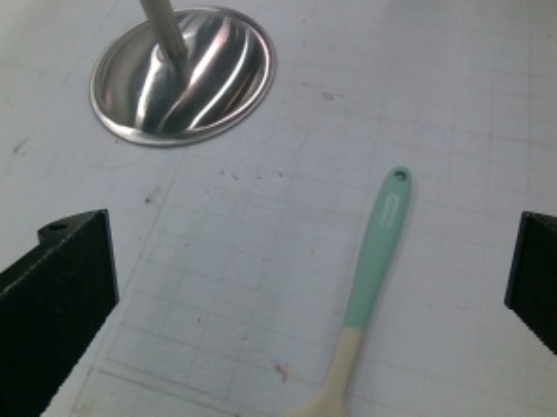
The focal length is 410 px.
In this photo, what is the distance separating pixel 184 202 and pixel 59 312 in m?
0.20

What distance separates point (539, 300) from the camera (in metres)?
0.09

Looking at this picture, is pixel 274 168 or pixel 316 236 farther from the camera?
pixel 274 168

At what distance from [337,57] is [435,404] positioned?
0.794ft

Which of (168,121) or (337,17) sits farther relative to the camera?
(337,17)

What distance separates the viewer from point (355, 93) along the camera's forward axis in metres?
0.30

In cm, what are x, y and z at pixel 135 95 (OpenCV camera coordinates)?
(-10.8, -8.5, 30.5)

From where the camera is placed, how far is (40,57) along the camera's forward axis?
1.123 ft

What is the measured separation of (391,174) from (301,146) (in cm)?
6.3

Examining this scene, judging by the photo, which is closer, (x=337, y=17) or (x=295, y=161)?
(x=295, y=161)

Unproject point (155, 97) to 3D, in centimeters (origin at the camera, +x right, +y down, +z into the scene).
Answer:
(-9.1, -8.3, 30.2)

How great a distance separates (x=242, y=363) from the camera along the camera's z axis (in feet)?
0.72

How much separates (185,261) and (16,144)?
170mm

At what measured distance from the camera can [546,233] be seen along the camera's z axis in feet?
0.28

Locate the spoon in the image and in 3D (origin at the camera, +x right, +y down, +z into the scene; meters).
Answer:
(371, 270), at (0.052, 0.035, 0.233)

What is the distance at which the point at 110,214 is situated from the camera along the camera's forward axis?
26.7 cm

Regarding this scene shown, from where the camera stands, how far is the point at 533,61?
29.7 centimetres

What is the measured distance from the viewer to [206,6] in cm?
35.2
